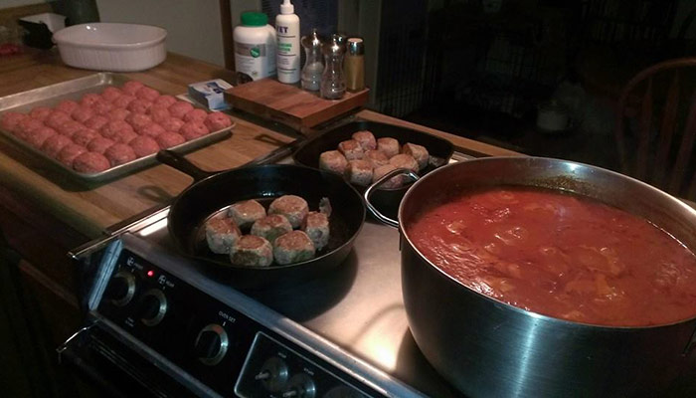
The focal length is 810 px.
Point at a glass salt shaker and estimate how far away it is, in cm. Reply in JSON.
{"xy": [333, 70], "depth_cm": 153.8}
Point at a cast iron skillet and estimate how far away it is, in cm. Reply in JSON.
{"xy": [264, 192], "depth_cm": 129.6}
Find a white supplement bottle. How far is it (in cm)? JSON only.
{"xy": [254, 48], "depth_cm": 162.1}
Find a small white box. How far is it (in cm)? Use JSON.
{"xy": [210, 94], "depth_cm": 160.8}
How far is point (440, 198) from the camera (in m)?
1.098
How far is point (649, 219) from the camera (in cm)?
106.6
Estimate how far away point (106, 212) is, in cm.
126.9
